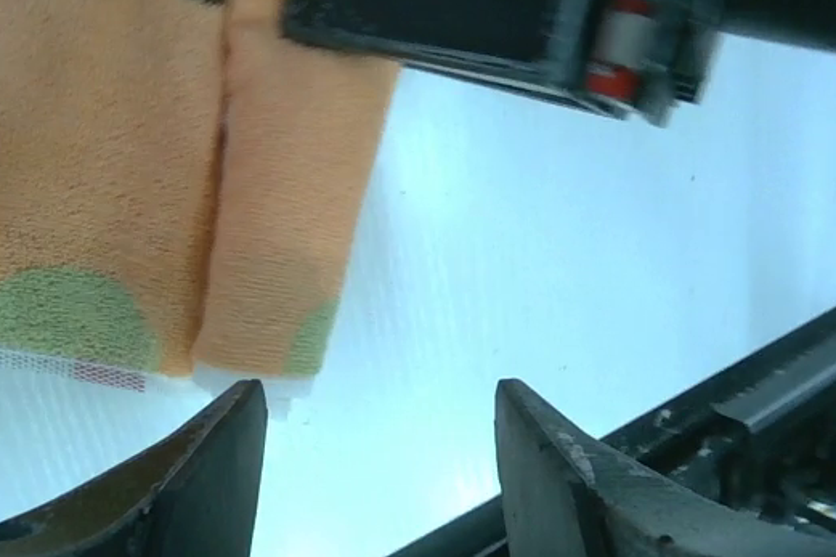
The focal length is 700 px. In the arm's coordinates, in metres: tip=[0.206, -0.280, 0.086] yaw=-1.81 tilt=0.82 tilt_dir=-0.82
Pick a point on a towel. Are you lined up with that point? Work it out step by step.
Towel: pixel (34, 166)
Spot straight below the gripper: (260, 326)
Offset right in the picture ~ -0.055 m
Offset up in the picture ~ 0.049 m
Picture right, in the arm's axes = (cos(yaw), sin(yaw)) = (cos(-1.81), sin(-1.81)) = (-0.237, -0.972)
Picture up, in the arm's axes = (-sin(yaw), cos(yaw)) = (0.972, -0.237)
Move = offset right * picture right + offset up * picture up = -0.055 * (-0.237, -0.972) + 0.049 * (0.972, -0.237) = (0.061, 0.042) m
New position = tip + move = (0.206, -0.280) + (0.061, 0.042) = (0.267, -0.238) m
Distance to move = sqrt(0.061**2 + 0.042**2) = 0.074 m
Lined up (within 0.02 m)? 0.074 >= 0.02, so no
